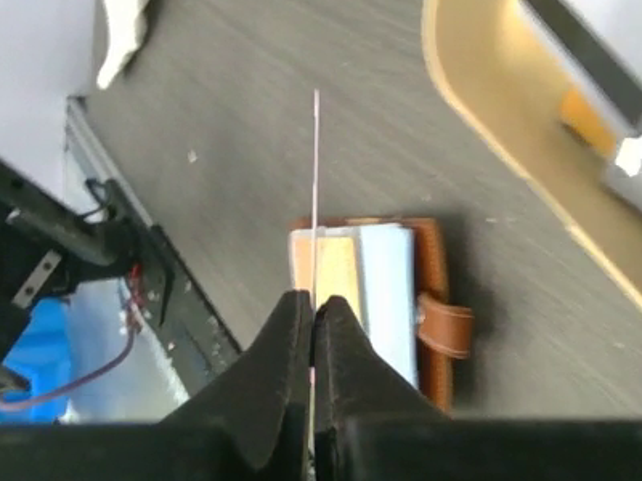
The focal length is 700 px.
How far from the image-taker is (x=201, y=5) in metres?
0.548

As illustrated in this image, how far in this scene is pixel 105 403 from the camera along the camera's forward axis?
3.015 ft

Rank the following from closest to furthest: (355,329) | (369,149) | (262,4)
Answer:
(355,329) < (369,149) < (262,4)

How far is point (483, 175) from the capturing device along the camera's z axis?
1.030 feet

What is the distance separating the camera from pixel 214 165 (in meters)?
0.559

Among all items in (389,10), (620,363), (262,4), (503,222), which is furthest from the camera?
(262,4)

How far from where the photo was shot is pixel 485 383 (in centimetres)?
32.7

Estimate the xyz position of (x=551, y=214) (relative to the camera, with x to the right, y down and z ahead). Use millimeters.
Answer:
(95, -11, 284)

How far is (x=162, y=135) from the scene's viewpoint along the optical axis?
25.61 inches

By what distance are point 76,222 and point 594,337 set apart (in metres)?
0.309

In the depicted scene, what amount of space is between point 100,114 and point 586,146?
67.4 centimetres

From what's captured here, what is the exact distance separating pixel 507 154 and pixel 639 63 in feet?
0.168

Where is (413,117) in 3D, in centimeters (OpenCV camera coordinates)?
(4.7, -6.2, 35.0)

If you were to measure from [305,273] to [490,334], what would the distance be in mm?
130

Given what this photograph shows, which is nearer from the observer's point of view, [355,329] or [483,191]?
[355,329]

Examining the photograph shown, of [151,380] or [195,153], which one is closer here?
[195,153]

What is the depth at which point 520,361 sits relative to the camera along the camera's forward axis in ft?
1.009

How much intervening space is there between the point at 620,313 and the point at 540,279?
0.128 feet

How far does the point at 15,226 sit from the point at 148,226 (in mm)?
247

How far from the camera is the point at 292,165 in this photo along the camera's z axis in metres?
0.457

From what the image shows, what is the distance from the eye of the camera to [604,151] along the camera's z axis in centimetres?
24.4

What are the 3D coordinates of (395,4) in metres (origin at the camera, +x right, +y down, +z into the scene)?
(0.038, -0.121, 0.352)

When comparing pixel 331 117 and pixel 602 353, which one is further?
pixel 331 117
